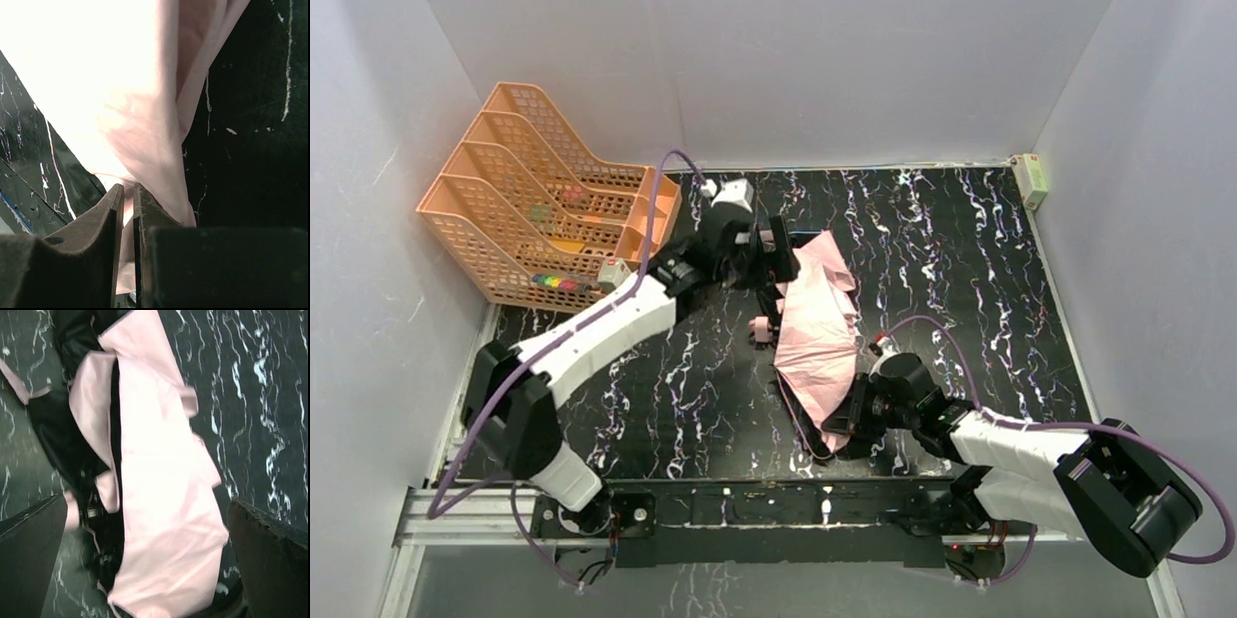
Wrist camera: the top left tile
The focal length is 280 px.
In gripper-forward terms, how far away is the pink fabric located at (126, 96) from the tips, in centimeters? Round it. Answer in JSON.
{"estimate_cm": 2}
